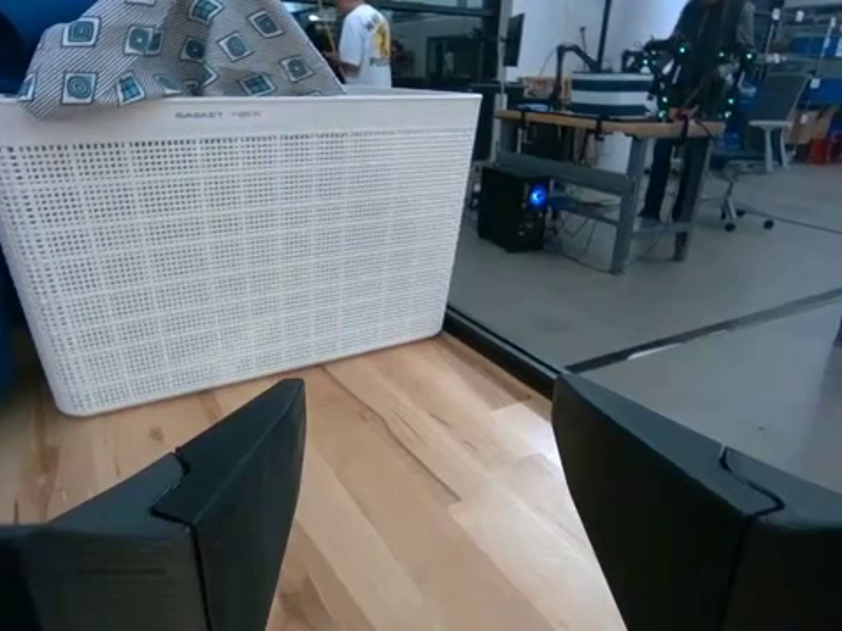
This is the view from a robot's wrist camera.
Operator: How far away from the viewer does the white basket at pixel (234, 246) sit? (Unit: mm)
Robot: 401
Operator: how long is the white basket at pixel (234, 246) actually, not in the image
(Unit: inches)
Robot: 12.9
